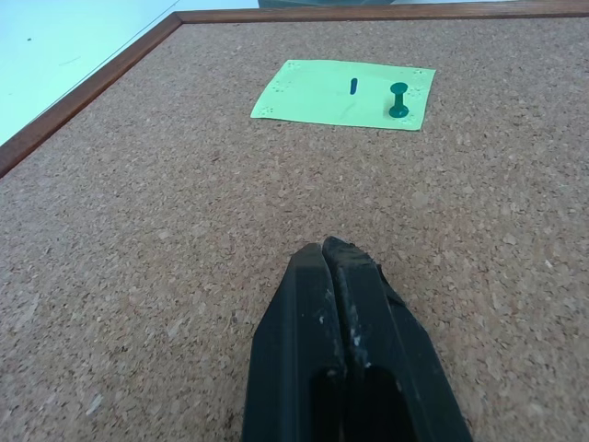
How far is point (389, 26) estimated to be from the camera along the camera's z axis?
0.677ft

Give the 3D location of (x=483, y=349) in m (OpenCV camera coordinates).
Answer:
(0.046, 0.030, 0.087)

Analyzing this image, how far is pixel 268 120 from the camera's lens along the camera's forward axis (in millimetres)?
160

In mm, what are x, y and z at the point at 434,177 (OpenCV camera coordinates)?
(49, -16, 125)

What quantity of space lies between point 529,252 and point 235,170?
102mm

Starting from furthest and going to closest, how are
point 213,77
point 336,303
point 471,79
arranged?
point 213,77 → point 471,79 → point 336,303

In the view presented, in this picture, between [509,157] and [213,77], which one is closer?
[509,157]

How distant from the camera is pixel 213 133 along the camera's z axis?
159 mm

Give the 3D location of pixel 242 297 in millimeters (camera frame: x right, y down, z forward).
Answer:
(-15, 21, 104)

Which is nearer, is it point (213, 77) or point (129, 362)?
point (129, 362)

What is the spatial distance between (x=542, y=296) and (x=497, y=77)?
110 mm

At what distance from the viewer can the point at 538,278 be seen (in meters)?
0.096

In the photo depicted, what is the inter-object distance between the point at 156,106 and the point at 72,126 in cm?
4.4

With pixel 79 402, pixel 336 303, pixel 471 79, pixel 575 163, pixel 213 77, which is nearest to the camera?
pixel 336 303

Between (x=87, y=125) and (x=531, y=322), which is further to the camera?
(x=87, y=125)

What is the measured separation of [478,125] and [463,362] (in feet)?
0.311

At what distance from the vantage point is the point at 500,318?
0.091 m

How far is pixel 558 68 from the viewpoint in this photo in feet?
0.513

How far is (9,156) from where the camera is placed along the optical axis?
170 mm

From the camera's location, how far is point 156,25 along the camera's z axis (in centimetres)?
25.5

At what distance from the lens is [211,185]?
13.7 cm

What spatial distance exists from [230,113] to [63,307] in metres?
0.105

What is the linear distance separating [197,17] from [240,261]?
0.724 feet
